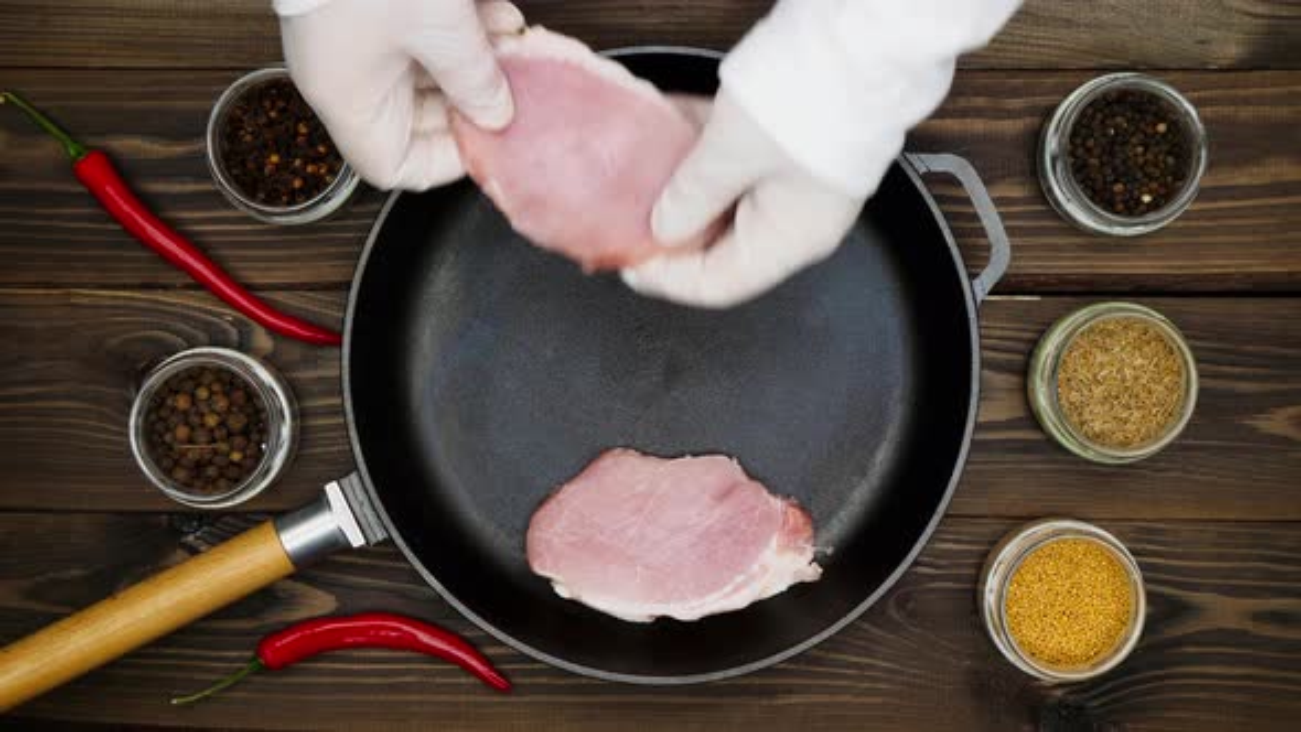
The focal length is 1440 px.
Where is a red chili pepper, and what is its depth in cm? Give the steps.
Location: (358, 636)
Endpoints: (173, 702), (490, 662)
Size in the image = sqrt((490 - 173)^2 + (702 - 662)^2) = 320 px
Actual size: about 13.9 cm
Depth = focal length * actual size / size in the image = 1440 * 13.9 / 320 = 62.5 cm
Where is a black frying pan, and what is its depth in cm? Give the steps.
Location: (669, 386)
Endpoints: (351, 413), (973, 393)
Size in the image = sqrt((973 - 351)^2 + (413 - 393)^2) = 622 px
Actual size: about 27.9 cm
Depth = focal length * actual size / size in the image = 1440 * 27.9 / 622 = 64.6 cm
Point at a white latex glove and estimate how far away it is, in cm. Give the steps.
Location: (757, 223)
Endpoints: (640, 292), (803, 168)
Size in the image = sqrt((803 - 640)^2 + (292 - 168)^2) = 205 px
Actual size: about 7.7 cm
Depth = focal length * actual size / size in the image = 1440 * 7.7 / 205 = 54.1 cm
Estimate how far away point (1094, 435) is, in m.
0.614
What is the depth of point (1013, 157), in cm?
63.5
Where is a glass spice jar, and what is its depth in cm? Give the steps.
Location: (1074, 190)
Endpoints: (1041, 186), (1200, 122)
Size in the image = sqrt((1200 - 1041)^2 + (186 - 122)^2) = 171 px
Actual size: about 7.3 cm
Depth = focal length * actual size / size in the image = 1440 * 7.3 / 171 = 61.5 cm
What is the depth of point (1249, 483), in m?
0.640
